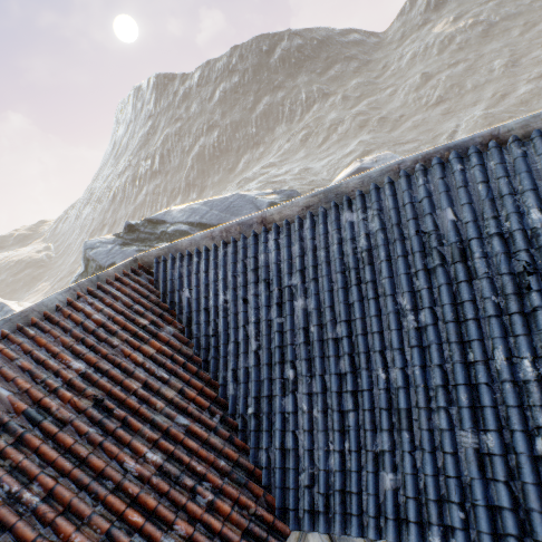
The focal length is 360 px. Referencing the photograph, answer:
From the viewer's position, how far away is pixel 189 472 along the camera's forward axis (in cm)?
388

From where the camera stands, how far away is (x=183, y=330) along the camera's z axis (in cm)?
559

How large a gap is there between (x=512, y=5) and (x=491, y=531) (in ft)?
311

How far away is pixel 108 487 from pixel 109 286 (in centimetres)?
321

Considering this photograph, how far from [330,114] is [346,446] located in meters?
77.2

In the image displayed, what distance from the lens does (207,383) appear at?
195 inches

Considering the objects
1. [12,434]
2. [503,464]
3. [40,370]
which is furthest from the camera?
[40,370]

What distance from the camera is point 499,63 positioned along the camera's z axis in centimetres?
5426

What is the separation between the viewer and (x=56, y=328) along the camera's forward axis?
4877 mm

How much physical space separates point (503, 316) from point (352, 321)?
1.49 metres

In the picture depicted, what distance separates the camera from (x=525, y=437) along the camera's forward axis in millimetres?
2933

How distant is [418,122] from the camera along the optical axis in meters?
52.7

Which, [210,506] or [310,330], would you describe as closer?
[210,506]

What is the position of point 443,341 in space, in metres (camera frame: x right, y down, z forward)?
(1.74, 0.72, 3.55)

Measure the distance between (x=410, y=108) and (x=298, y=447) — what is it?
65.5m

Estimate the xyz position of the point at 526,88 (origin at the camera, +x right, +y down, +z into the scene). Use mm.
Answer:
(31615, -22402, 44589)

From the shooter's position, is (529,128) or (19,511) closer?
(19,511)

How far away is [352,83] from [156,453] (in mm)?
88067

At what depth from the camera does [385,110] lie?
62.4 metres

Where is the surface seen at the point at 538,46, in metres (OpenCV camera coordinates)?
(39.85, -33.37, 54.12)

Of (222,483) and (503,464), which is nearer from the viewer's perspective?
(503,464)

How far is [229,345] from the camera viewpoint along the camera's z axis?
16.6 feet

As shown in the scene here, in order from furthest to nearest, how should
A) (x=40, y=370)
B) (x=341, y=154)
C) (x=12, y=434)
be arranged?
(x=341, y=154), (x=40, y=370), (x=12, y=434)
